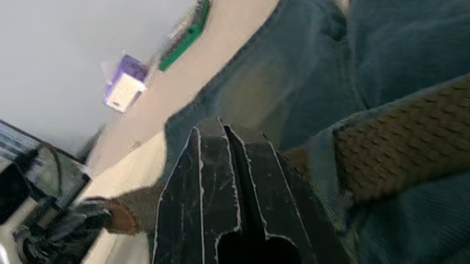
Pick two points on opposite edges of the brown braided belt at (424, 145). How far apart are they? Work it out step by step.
Real span ≈ 3.3 cm
Edge pixels: (411, 99), (433, 178)
Span in the image = sqrt((433 - 411)^2 + (178 - 99)^2) = 82 px
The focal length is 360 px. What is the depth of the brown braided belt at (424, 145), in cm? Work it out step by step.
Depth = focal length * real span / span in the image = 360 * 3.3 / 82 = 14.5 cm
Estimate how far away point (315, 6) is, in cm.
32.0
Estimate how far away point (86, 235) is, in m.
0.295
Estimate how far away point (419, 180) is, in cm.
14.6
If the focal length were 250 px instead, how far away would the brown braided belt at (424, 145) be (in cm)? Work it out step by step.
Depth = focal length * real span / span in the image = 250 * 3.3 / 82 = 10.1 cm
